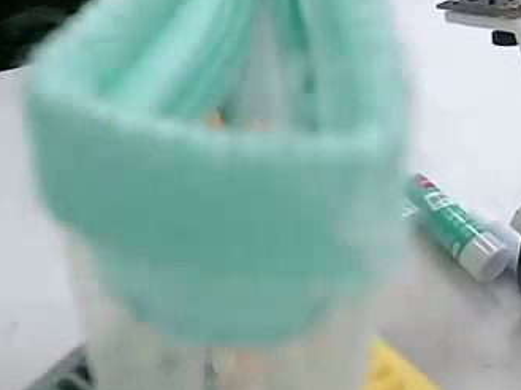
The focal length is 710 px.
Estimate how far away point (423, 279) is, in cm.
33.1
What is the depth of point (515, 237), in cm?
34.4
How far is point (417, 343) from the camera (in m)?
0.30
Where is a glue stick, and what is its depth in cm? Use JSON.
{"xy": [474, 248], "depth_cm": 32.4}
